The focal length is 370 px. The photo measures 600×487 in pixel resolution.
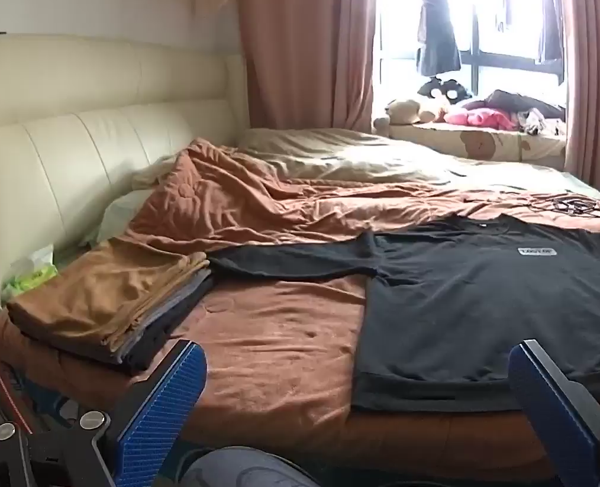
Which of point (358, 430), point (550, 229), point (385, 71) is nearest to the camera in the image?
point (358, 430)

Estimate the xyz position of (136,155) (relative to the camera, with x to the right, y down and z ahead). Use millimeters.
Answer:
(-557, -286, 1112)

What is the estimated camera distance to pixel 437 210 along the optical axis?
986 millimetres

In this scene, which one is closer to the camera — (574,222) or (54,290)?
(54,290)

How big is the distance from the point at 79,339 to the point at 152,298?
0.441 feet

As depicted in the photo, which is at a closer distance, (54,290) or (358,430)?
(358,430)

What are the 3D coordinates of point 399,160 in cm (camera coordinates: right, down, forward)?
(39.6, -33.8, 140.6)

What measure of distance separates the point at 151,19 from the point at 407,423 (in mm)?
1652

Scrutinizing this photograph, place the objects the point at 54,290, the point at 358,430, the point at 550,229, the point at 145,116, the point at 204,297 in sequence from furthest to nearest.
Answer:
the point at 145,116
the point at 550,229
the point at 204,297
the point at 54,290
the point at 358,430

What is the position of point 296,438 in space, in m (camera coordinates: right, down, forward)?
(-0.010, 0.223, 0.378)

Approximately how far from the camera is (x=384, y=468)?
1.189 feet

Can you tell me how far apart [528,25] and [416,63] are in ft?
2.823

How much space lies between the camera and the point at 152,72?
4.003 ft

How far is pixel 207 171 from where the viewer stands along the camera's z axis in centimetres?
107.1

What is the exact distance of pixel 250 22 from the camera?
70.17 inches

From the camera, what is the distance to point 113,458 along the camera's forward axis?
70 millimetres

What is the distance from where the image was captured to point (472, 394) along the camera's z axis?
1.170 feet

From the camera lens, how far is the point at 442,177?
1.345 meters

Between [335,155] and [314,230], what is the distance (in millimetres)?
649

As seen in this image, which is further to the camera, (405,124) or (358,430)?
(405,124)

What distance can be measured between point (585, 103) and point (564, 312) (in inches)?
64.81

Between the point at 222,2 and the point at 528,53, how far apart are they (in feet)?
6.856

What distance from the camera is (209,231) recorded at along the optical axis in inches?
35.48
